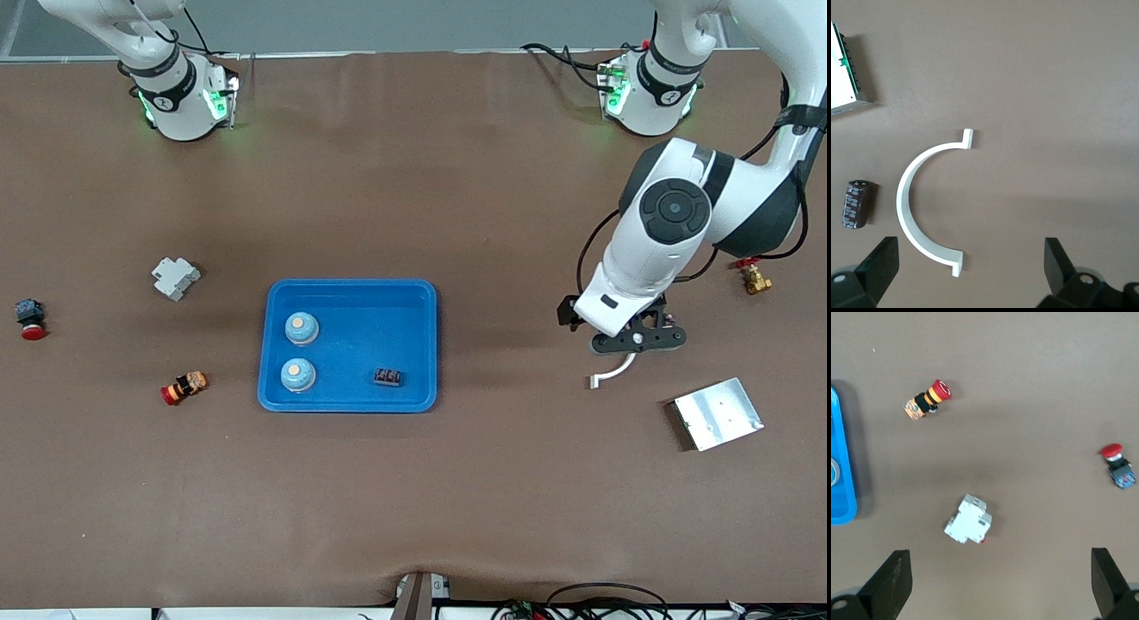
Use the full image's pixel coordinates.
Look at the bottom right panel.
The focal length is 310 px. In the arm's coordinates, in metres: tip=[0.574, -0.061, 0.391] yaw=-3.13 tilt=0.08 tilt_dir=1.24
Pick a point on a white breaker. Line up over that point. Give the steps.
White breaker: pixel (968, 520)
Spot straight below the gripper: (1018, 433)
Offset right in the picture ≈ -0.094 m
Offset up in the picture ≈ -0.154 m
Picture right, in the arm's axes = (cos(yaw), sin(yaw)) = (cos(-3.13), sin(-3.13)) = (-1.000, -0.012)
Picture up, in the arm's axes = (-sin(yaw), cos(yaw)) = (0.012, -1.000)
Move = offset right * picture right + offset up * picture up = -0.094 * (-1.000, -0.012) + (-0.154) * (0.012, -1.000) = (0.092, 0.155) m
New position = tip + move = (0.574, -0.061) + (0.092, 0.155) = (0.666, 0.094) m
Length of the move = sqrt(0.092^2 + 0.155^2) = 0.180 m
Lined up before moving (within 0.02 m)? 0.180 >= 0.02, so no
